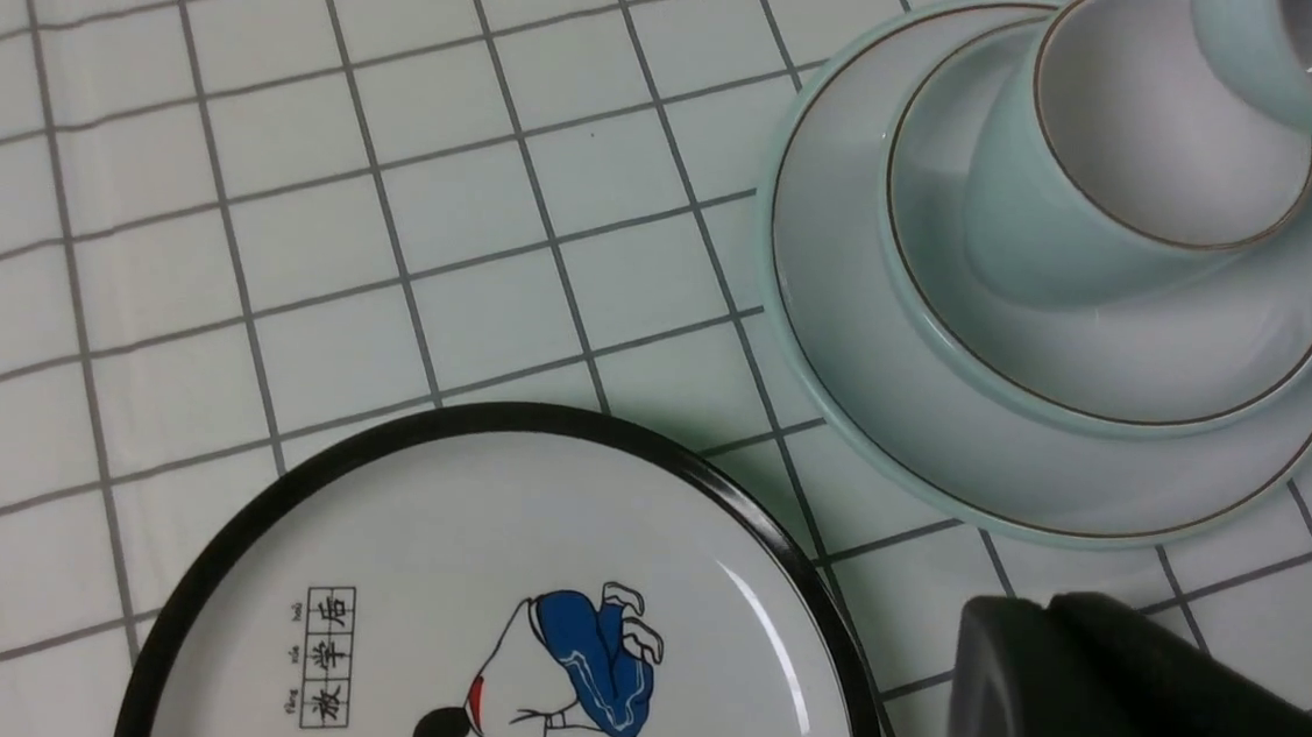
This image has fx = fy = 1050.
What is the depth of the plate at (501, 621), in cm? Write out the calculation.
Physical size ≈ 17.1 cm
Edges: (163, 609), (835, 609)
Size in pixels = 835 - 163 = 672 px
Distance = focal length * physical size / size in pixels = 1050 * 17.1 / 672 = 26.7 cm
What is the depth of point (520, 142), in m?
0.341
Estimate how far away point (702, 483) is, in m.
0.285
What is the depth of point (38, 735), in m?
0.275
